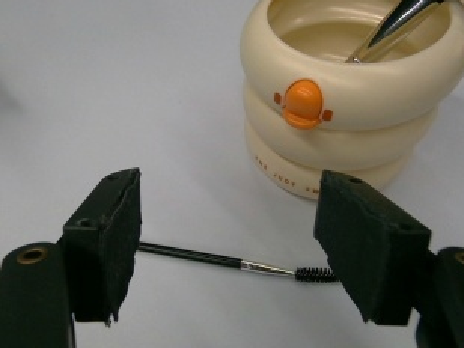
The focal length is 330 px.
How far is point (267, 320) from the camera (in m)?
0.171
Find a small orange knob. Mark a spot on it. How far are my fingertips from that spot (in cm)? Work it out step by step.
Where the fingertips would meet: pixel (222, 186), depth ~ 11.2 cm
Small orange knob: pixel (305, 101), depth ~ 13.4 cm
Forward = object depth - fingertip depth = 13.4 - 11.2 = 2.2 cm
Right of the fingertips ~ 3.6 cm
Down from the fingertips ~ -3.3 cm
Straight-line distance = sqrt(forward**2 + right**2 + down**2) = sqrt(2.2**2 + 3.6**2 + (-3.3)**2) = 5.4 cm
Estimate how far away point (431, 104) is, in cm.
13.7
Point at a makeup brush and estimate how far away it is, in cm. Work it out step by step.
Position in the image: (407, 20)
Opposite edges: (392, 11), (409, 30)
Apparent size = sqrt((409 - 392)**2 + (30 - 11)**2) = 25 px
True size ~ 1.2 cm
Distance = focal length * true size / apparent size = 330 * 1.2 / 25 = 15.8 cm
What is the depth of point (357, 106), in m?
0.131
